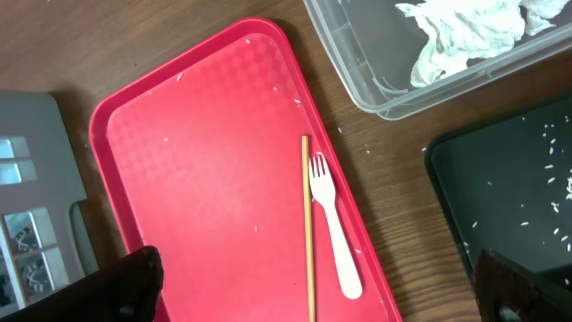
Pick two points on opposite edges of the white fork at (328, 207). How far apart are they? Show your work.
True size ≈ 15.9 cm
Edges: (313, 157), (355, 298)
Size in pixels = √((355 − 313)² + (298 − 157)²) = 147 px
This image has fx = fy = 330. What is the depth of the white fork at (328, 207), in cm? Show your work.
Distance from the camera = focal length × true size ÷ size in pixels = 330 × 15.9 ÷ 147 = 35.7 cm
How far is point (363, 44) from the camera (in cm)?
34.7
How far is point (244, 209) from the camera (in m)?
0.385
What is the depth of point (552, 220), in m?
0.306
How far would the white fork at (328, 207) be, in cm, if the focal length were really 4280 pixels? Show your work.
Distance from the camera = focal length × true size ÷ size in pixels = 4280 × 15.9 ÷ 147 = 462.9 cm
